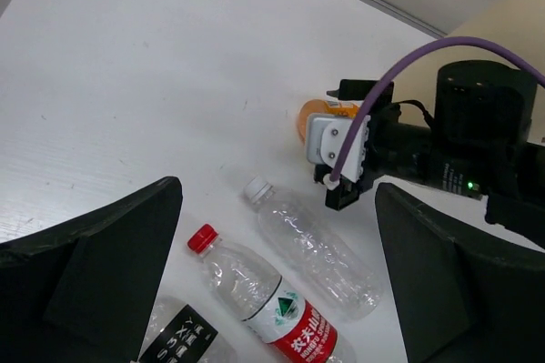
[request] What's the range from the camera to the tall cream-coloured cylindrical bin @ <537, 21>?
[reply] It's about 36.6 centimetres away.
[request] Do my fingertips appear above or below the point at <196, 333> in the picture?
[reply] The fingertips appear above the point at <196, 333> in the picture.
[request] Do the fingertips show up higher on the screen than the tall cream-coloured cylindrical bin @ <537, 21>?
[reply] No.
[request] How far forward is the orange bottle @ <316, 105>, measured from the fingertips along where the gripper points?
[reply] 27.8 centimetres in the pointing direction.
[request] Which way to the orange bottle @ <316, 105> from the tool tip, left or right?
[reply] I'm going with right.
